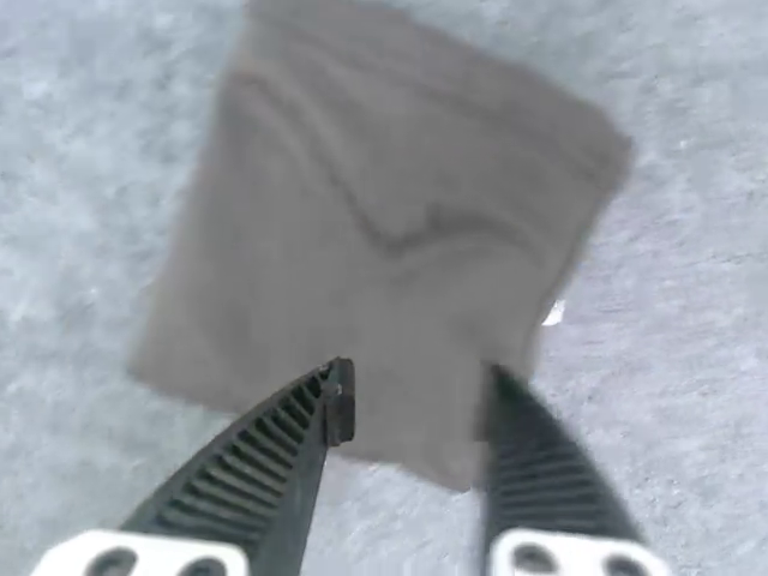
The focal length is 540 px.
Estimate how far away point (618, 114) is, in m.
0.278
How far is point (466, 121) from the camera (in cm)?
26.2
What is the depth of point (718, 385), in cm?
31.8
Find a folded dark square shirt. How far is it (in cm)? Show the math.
Location: (396, 216)
Endpoints: (194, 172), (556, 297)
Size in the image = sqrt((556 - 194)**2 + (297 - 172)**2) = 383 px
True size ~ 18.8 cm
Depth = focal length * true size / size in the image = 540 * 18.8 / 383 = 26.5 cm
